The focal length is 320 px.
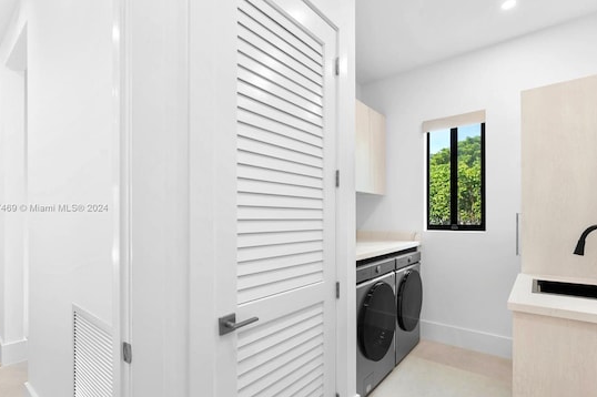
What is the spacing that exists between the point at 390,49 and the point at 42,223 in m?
2.73

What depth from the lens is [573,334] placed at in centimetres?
125

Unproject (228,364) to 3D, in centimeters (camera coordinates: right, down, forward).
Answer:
(-23, 55, 108)

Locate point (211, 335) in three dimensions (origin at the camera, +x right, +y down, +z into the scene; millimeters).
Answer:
(-271, 432, 1029)

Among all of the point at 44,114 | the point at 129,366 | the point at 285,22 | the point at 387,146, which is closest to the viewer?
the point at 129,366

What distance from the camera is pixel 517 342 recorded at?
1.37 meters

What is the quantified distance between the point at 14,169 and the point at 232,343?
268 centimetres

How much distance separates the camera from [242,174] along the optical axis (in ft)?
3.83

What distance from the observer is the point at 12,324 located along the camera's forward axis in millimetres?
2720

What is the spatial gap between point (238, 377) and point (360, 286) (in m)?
0.97

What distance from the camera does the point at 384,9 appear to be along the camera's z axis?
2.28 metres

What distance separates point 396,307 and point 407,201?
3.80 ft

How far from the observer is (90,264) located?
1257mm

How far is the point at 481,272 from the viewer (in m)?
2.68

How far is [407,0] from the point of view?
7.12 ft

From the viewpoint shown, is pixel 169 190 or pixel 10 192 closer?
pixel 169 190

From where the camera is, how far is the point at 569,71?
2.33m

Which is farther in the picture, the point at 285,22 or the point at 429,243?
the point at 429,243

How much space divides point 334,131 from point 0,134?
285cm

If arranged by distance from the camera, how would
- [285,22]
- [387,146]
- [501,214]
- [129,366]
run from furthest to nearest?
1. [387,146]
2. [501,214]
3. [285,22]
4. [129,366]

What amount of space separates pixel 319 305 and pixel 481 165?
216 centimetres

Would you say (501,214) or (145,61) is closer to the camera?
(145,61)

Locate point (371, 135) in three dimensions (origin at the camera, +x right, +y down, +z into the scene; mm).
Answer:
(684, -581, 2992)
